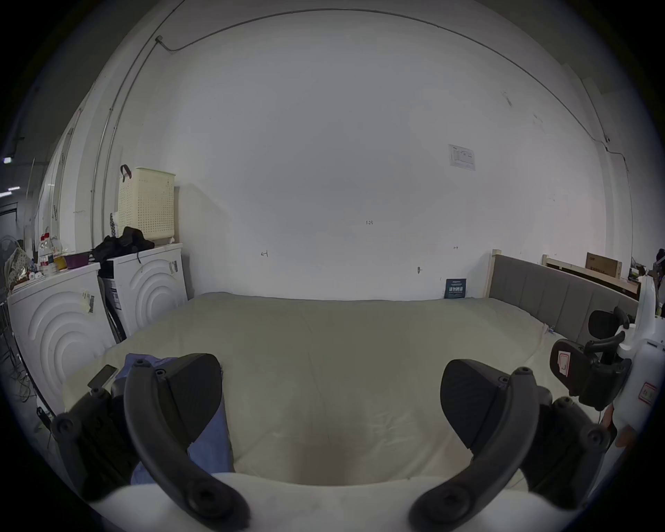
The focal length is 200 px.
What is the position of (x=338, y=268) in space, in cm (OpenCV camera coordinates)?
(3.4, 1.2, 120.4)

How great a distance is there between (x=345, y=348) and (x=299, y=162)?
1.04 m

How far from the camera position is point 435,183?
1.09 meters

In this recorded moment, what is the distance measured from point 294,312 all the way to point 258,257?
46.2 cm

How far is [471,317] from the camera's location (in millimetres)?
856

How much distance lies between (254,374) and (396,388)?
1.373 ft

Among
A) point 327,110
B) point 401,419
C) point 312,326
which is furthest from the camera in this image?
point 327,110

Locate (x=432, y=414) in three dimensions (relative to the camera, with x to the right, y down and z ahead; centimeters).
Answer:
(24.6, 36.8, 35.8)

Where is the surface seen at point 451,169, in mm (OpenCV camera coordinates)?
(794, -656, 1064)

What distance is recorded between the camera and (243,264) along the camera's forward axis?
1209 millimetres

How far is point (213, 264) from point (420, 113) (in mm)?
1777

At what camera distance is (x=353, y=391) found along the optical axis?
0.47m

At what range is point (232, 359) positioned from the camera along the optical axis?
557 millimetres

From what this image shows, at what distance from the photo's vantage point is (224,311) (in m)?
0.92

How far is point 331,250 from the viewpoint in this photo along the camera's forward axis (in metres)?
1.18

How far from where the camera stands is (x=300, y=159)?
3.522 feet

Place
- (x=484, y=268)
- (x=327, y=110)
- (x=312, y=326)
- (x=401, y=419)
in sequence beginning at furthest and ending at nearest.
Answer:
(x=484, y=268), (x=327, y=110), (x=312, y=326), (x=401, y=419)

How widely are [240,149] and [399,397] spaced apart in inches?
59.25

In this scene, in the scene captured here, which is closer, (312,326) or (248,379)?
(248,379)

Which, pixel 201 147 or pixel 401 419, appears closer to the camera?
pixel 401 419

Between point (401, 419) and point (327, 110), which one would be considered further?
point (327, 110)

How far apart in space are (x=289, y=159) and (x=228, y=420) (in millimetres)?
1269

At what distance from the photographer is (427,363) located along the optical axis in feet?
1.84
